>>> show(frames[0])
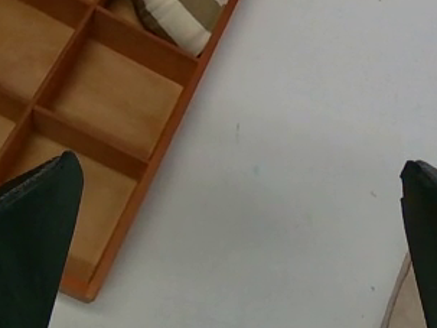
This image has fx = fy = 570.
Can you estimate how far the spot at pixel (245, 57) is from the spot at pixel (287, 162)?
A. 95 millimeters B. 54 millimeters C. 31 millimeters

A

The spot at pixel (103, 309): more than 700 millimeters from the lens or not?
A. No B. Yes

A

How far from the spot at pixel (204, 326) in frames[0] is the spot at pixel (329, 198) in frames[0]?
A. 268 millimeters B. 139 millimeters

B

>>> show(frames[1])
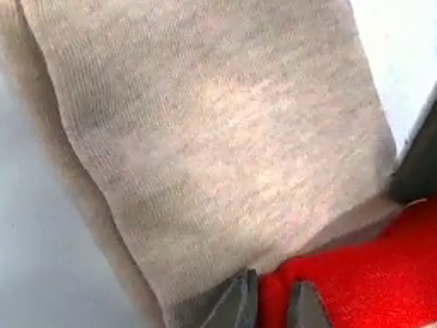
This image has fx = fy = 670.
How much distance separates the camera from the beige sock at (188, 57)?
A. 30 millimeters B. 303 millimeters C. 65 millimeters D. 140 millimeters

D

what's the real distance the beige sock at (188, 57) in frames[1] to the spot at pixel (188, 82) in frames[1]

5 millimeters

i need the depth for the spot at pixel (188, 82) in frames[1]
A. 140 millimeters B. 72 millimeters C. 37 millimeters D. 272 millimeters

A

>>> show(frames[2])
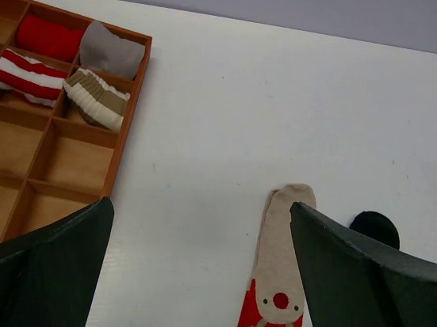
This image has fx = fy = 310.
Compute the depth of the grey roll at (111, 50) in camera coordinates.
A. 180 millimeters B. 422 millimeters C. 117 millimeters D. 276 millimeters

B

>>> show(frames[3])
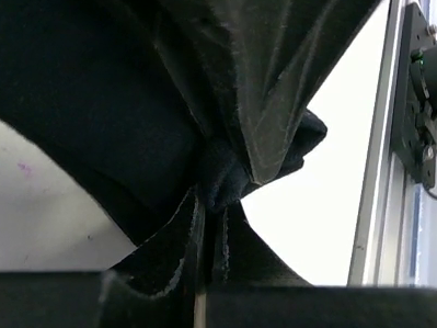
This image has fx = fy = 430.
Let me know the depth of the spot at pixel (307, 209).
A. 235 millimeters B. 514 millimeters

A

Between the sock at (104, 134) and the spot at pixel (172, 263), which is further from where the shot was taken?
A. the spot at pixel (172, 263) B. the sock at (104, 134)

B

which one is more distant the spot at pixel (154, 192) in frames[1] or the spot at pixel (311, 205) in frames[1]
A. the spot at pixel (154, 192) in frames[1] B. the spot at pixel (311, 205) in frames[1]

B

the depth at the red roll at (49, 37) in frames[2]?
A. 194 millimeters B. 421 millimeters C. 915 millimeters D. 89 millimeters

B

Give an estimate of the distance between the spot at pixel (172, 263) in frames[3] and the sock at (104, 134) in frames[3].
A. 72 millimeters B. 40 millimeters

A

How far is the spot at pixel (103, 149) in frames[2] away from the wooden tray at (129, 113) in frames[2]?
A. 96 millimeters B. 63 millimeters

B

